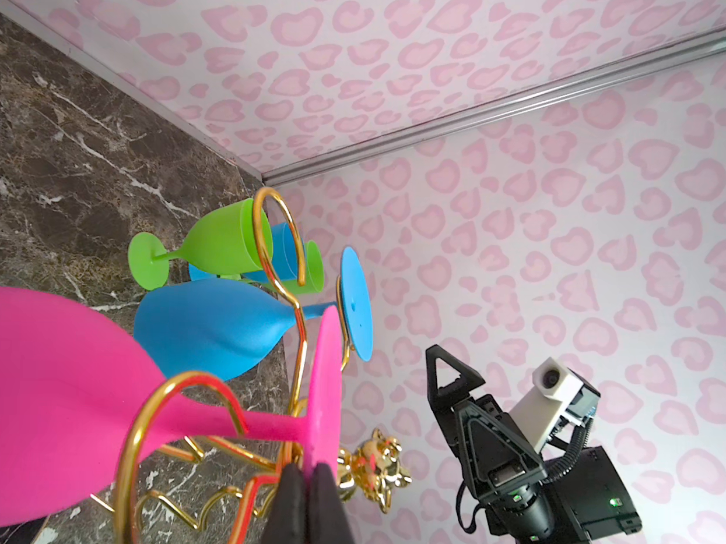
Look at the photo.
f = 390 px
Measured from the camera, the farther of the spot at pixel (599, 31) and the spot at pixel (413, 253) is the spot at pixel (413, 253).
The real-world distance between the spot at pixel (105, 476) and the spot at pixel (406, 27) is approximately 63.5 centimeters.
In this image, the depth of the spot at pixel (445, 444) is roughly 87.8 centimeters.
